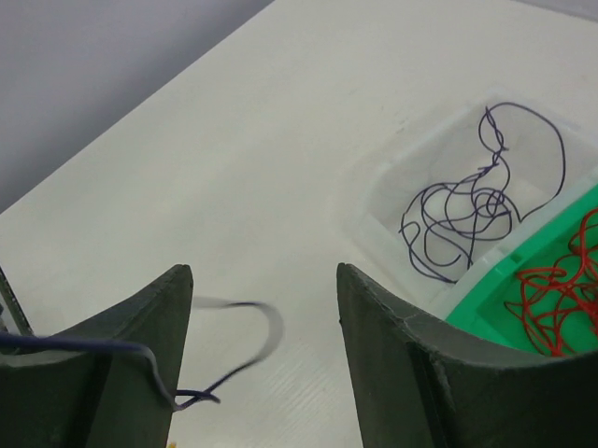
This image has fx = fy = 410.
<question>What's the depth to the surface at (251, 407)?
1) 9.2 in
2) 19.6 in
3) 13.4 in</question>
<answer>3) 13.4 in</answer>
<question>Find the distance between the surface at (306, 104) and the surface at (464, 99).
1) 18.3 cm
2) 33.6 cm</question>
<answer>1) 18.3 cm</answer>
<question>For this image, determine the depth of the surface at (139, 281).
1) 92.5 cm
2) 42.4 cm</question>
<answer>2) 42.4 cm</answer>
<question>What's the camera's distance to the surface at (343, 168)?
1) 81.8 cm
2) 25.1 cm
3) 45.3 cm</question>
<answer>3) 45.3 cm</answer>
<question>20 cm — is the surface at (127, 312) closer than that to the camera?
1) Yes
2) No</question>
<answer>1) Yes</answer>
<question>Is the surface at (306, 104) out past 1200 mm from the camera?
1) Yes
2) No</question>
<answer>2) No</answer>
